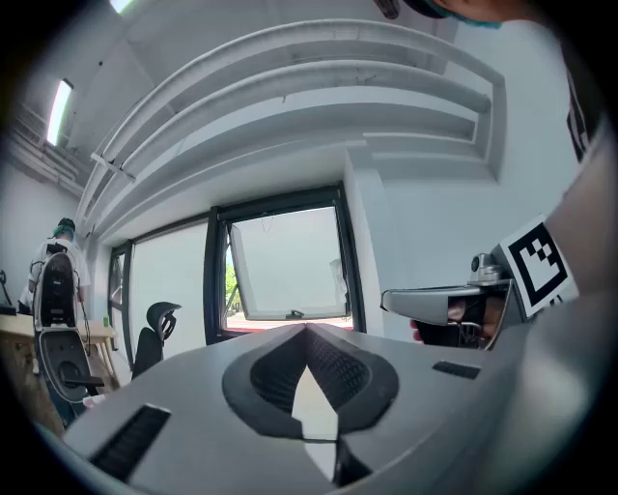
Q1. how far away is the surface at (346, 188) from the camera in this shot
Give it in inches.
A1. approximately 30.3 in

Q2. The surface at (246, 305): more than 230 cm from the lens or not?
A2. no

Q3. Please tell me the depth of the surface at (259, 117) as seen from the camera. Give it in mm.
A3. approximately 585 mm

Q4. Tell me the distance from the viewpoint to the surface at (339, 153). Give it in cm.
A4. approximately 64.3 cm

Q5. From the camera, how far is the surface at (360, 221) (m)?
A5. approximately 0.592 m

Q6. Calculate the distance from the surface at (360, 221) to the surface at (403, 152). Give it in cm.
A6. approximately 45.2 cm

